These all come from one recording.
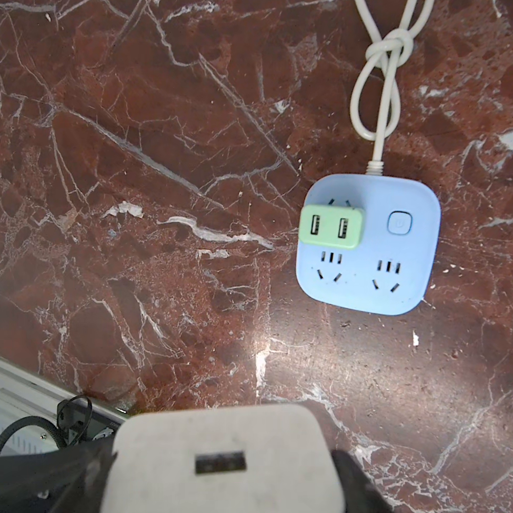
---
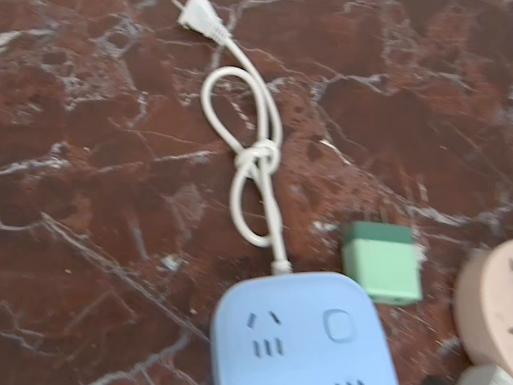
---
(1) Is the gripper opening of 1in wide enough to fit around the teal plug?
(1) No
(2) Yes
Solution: 1
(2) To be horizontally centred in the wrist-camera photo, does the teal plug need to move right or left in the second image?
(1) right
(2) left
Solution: 2
